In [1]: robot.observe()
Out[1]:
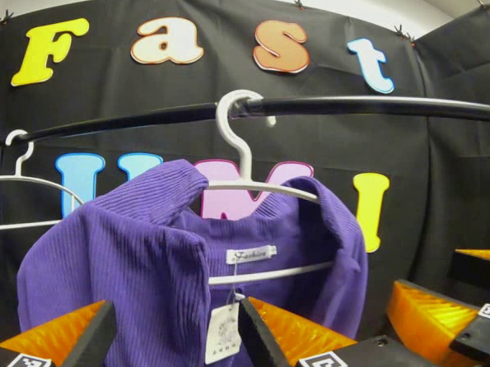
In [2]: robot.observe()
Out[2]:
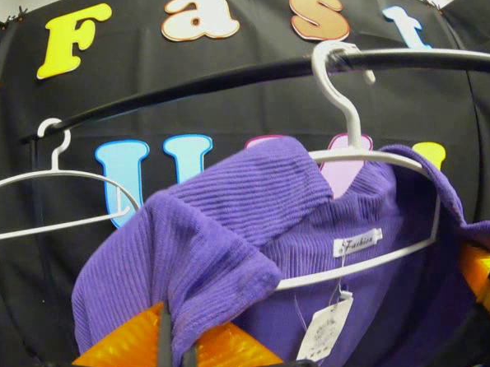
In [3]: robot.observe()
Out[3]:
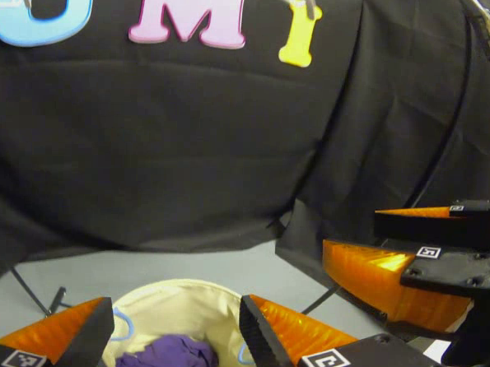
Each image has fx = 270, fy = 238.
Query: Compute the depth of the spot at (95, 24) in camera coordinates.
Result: 464 millimetres
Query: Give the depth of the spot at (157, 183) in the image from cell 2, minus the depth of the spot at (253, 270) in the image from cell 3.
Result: -527 millimetres
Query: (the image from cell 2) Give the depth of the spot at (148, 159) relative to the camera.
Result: 641 millimetres
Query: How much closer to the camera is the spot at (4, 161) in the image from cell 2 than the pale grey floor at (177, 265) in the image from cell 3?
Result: 453 millimetres
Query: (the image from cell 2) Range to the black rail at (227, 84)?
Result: 188 millimetres
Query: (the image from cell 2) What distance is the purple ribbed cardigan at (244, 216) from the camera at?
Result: 148 millimetres
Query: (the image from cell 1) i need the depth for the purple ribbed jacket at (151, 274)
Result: 173 millimetres
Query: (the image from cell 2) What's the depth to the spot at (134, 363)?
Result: 70 millimetres
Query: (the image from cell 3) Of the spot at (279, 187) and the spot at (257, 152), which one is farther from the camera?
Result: the spot at (279, 187)
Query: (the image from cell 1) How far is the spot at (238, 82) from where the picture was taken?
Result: 727 millimetres
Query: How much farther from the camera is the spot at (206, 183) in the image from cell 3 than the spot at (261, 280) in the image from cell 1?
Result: 630 millimetres
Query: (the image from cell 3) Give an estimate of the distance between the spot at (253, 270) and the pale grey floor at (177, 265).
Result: 356 millimetres
